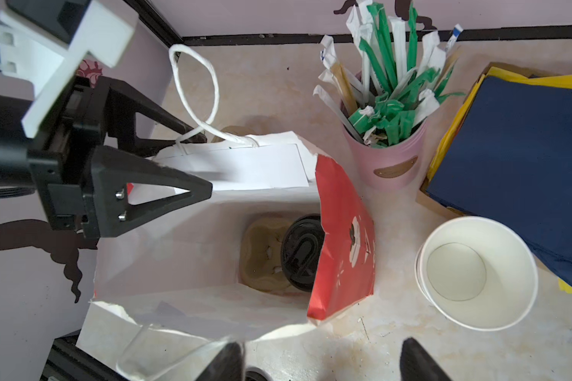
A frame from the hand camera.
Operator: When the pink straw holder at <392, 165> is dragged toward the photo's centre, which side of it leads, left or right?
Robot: left
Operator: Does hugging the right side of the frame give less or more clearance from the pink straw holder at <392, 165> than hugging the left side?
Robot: less
